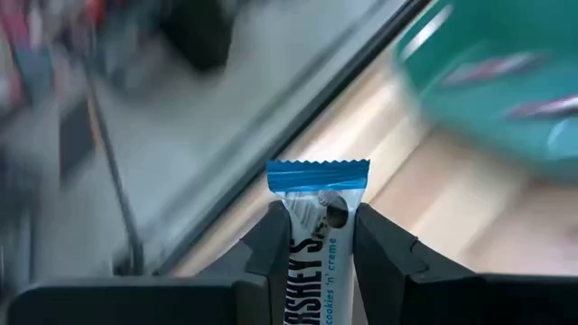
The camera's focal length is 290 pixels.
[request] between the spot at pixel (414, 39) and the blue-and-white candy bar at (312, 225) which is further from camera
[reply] the spot at pixel (414, 39)
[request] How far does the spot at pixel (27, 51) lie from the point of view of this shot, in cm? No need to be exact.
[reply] 215 centimetres
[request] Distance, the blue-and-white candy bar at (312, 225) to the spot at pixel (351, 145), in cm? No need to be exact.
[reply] 27 centimetres
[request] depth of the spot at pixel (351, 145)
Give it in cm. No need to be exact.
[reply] 35 centimetres
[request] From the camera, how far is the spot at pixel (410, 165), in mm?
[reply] 304 millimetres
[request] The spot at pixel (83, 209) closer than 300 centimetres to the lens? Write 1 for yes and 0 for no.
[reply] 1
